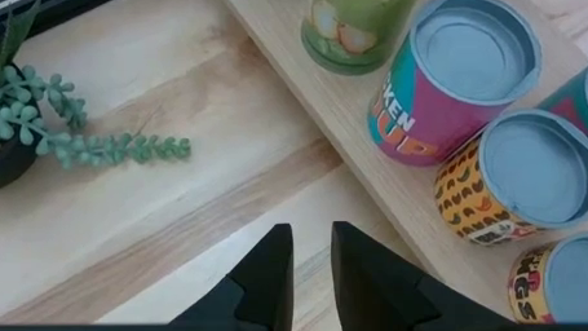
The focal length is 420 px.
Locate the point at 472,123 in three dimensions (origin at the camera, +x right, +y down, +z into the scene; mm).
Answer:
(91, -22, 219)

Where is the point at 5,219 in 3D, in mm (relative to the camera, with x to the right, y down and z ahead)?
(-202, 38, 281)

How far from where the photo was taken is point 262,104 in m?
0.33

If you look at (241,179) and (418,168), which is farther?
(241,179)

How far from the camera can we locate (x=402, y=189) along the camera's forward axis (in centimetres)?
26.8

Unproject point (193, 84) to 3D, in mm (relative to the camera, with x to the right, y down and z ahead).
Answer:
(-80, -64, 329)

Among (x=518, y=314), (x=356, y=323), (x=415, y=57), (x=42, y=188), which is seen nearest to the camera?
(x=356, y=323)

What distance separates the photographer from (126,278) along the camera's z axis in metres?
0.28

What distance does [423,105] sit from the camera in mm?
219

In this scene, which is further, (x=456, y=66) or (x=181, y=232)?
(x=181, y=232)

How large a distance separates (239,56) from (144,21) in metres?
0.09

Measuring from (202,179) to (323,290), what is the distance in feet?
0.38

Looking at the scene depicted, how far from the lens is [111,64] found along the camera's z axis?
329 mm

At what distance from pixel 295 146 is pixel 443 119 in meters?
0.12

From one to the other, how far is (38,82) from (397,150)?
231 millimetres

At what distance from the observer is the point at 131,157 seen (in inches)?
11.91

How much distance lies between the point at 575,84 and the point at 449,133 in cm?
8.6

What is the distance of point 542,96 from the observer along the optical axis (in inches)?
11.81

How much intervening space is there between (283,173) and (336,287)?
213 millimetres

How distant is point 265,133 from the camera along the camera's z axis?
0.32 metres

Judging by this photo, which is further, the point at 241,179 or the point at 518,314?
the point at 241,179

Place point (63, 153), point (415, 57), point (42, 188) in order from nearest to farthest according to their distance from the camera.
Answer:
1. point (415, 57)
2. point (63, 153)
3. point (42, 188)

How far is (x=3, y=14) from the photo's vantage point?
1.036ft
